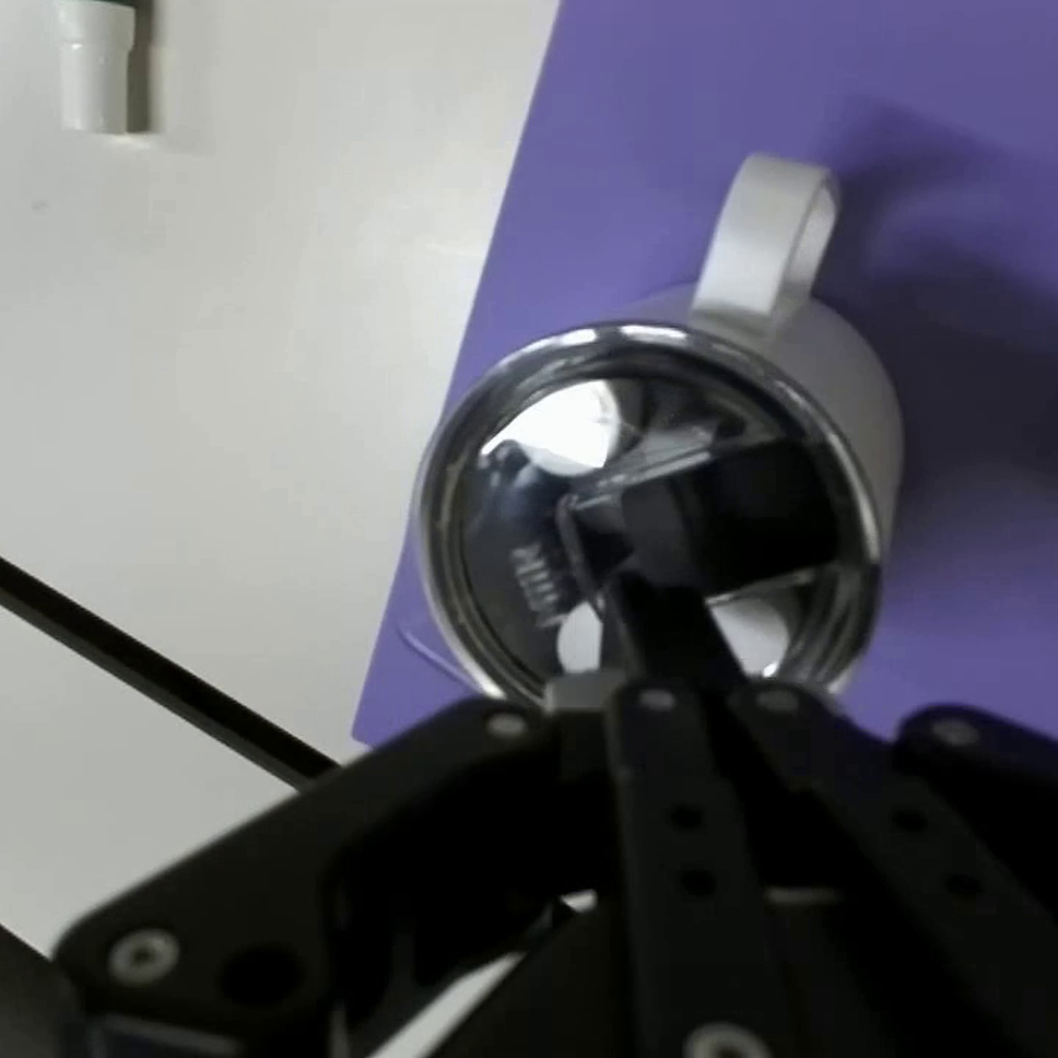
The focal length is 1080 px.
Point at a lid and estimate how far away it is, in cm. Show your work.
Location: (631, 453)
Opposite edges: (418, 522), (867, 495)
Size in pixels = √((867 − 418)² + (522 − 495)²) = 450 px
Physical size ≈ 8.3 cm
Depth = focal length × physical size ÷ size in pixels = 1080 × 8.3 ÷ 450 = 19.9 cm
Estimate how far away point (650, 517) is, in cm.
19.6
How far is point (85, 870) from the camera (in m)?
0.45
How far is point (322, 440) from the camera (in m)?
0.34
